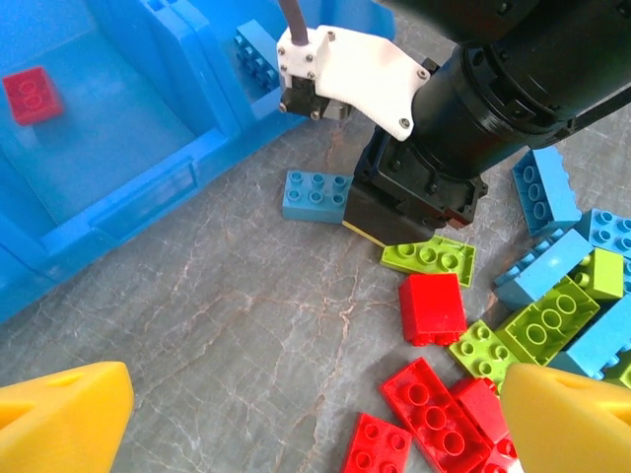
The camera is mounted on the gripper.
1. A pointer held at the light blue brick at 553,256 should indicate the red lego at 432,309. Which way in the image does it aim horizontally, left or right?
left
2. After a horizontal flip of the picture, would the red lego at 432,309 sit further to the right or left than the light blue brick at 553,256?
right
3. Seen from the camera, to align the gripper with the green brick at 537,330, should I move the gripper right or left?
right
4. Which direction, right or left, do you sweep the green brick at 537,330 to get it closer to the gripper, as the camera sees it?
left
